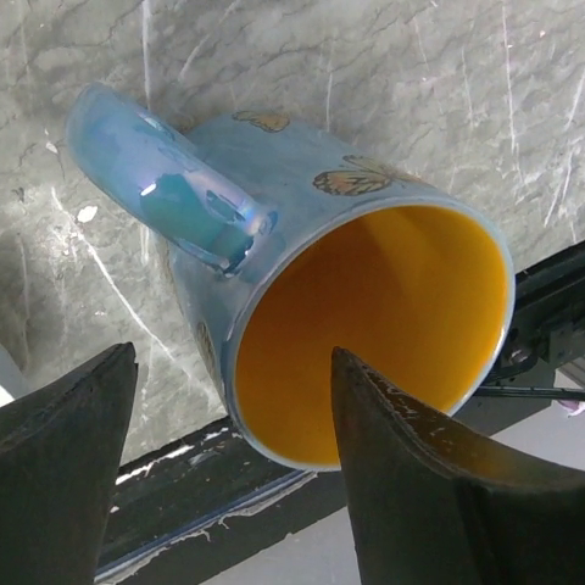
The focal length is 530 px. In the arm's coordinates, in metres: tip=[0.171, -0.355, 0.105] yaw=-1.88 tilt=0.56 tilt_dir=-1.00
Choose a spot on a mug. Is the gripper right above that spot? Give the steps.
Mug: at (330, 255)
Where the gripper would land: (230, 357)
Gap right in the picture ≈ 0.053 m
Gap up in the picture ≈ 0.009 m
Picture right, in the arm's axes = (cos(yaw), sin(yaw)) = (cos(-1.88), sin(-1.88)) = (-0.304, -0.953)
Picture up, in the arm's axes = (-sin(yaw), cos(yaw)) = (0.953, -0.304)
Move = gap right · picture right + gap up · picture up = 0.053 · (-0.304, -0.953) + 0.009 · (0.953, -0.304) = (-0.008, -0.053) m
Goal = tip + move = (0.171, -0.355) + (-0.008, -0.053) = (0.163, -0.408) m
Length of the move = √((-0.008)² + (-0.053)²) = 0.054 m
Lined up (within 0.02 m)? 0.054 ≥ 0.02, so no
